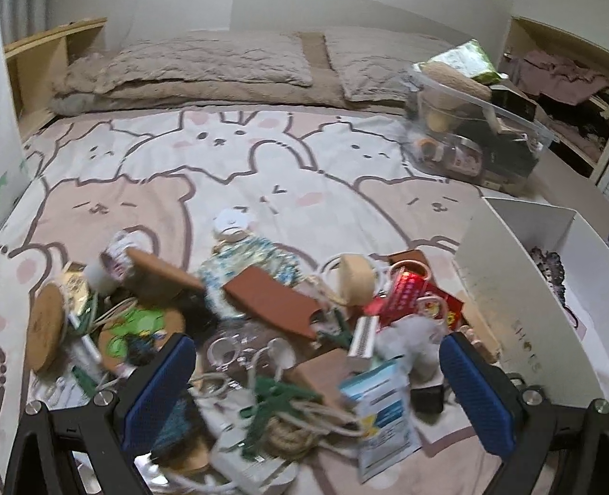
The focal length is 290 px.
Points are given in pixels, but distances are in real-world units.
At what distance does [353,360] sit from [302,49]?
3.495ft

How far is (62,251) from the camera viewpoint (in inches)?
12.35

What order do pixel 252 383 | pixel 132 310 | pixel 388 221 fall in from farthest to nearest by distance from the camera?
pixel 388 221 > pixel 132 310 > pixel 252 383

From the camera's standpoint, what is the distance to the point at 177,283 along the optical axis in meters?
0.250

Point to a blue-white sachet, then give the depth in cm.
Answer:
(384, 416), 19.8 cm

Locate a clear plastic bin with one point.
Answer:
[475,134]

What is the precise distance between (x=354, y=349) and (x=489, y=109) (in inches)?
21.68

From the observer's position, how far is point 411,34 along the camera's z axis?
94.6 centimetres

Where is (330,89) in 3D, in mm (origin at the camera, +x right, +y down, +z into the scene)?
(76, -483, 803)

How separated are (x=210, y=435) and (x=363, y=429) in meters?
0.115

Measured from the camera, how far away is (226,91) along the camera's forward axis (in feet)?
2.378

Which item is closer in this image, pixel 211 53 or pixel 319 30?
pixel 211 53

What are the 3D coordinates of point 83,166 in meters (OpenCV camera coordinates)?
(-0.448, -0.164, 0.451)

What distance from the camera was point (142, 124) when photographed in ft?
1.944

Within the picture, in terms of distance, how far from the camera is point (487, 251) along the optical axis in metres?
0.313

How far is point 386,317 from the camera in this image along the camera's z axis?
0.931 ft

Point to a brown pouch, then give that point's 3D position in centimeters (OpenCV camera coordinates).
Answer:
[269,301], at (-3.3, 5.1, 27.5)

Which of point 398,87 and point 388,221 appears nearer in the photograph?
point 388,221

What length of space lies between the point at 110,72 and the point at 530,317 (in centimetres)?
106.7

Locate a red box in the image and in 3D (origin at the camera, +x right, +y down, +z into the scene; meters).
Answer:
[413, 301], at (0.113, 0.056, 0.287)

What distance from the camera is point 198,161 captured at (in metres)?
0.512
